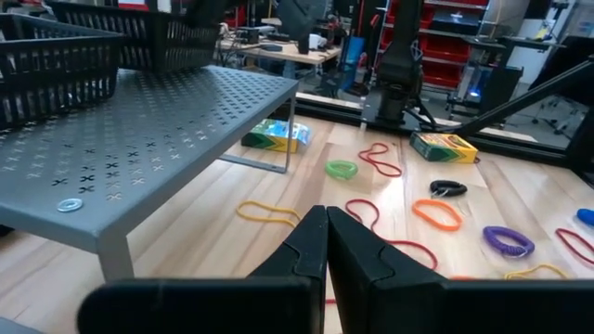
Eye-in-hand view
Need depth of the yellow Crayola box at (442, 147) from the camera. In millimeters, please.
It's about 539 millimeters away.
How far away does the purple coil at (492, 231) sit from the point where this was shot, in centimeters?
Its depth is about 37 centimeters.
